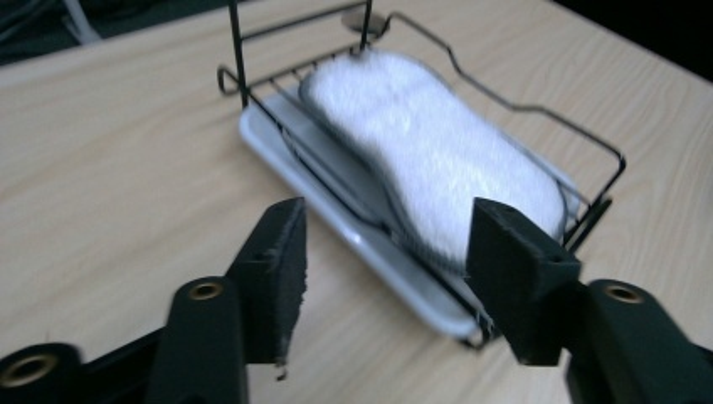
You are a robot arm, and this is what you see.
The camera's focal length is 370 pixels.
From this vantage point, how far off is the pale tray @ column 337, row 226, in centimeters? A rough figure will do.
~19 centimeters
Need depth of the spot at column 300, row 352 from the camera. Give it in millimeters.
~171 millimeters
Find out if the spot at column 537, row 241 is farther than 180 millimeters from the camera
no
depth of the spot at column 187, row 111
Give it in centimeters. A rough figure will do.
~25 centimeters
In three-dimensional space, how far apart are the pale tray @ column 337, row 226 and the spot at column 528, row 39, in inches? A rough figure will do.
~13 inches
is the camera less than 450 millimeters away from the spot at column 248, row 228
yes
